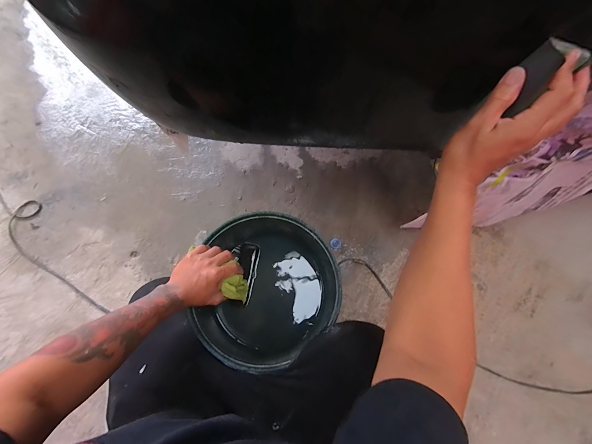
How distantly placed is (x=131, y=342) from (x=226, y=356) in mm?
167

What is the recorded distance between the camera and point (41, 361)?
0.291m

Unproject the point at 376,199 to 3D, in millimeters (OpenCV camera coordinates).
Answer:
(288, -82, 950)

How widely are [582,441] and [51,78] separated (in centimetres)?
212.1

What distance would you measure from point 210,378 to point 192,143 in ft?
2.643

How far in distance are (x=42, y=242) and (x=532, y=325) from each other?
1545mm

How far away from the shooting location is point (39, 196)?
86.9cm

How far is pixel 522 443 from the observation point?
72.5 centimetres

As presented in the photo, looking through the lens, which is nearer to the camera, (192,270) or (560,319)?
(192,270)

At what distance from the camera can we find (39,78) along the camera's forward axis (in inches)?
40.21

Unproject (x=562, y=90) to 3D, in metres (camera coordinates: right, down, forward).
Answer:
(0.250, -0.123, 0.249)

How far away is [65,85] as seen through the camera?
41.03 inches

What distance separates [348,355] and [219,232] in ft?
1.111

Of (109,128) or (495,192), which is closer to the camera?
(495,192)

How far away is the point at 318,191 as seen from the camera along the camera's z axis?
93.4 centimetres

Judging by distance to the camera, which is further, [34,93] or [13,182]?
[34,93]

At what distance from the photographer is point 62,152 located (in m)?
0.938

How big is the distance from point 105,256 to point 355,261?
0.783m

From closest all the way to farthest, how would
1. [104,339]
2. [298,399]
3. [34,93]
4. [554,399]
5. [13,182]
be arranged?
[104,339] < [298,399] < [554,399] < [13,182] < [34,93]

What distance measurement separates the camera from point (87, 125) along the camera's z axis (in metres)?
0.976

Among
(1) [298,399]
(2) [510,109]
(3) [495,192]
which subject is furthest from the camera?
(3) [495,192]

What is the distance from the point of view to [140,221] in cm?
86.5

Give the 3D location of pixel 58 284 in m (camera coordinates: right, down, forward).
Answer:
(-0.712, 0.187, 0.794)
